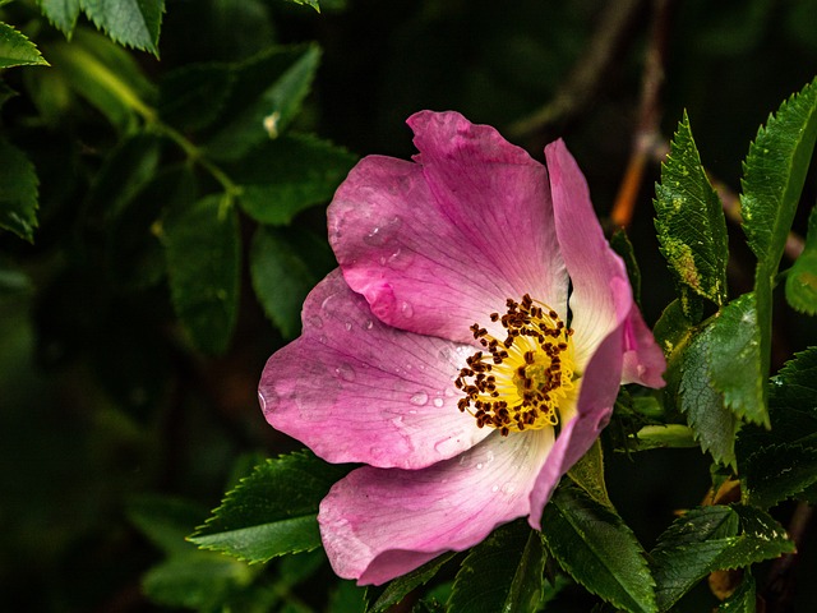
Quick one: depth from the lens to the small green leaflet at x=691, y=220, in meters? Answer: Somewhere near 0.163 m.
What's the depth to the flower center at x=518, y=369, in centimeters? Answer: Roughly 18.2 cm.
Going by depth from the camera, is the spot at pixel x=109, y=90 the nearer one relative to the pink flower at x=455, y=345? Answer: Nope
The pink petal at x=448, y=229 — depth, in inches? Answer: The pink petal at x=448, y=229 sits about 6.8 in away.
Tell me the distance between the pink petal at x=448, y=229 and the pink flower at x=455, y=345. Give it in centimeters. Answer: It's about 1.6 cm.
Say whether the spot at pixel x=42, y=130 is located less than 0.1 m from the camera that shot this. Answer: Nope
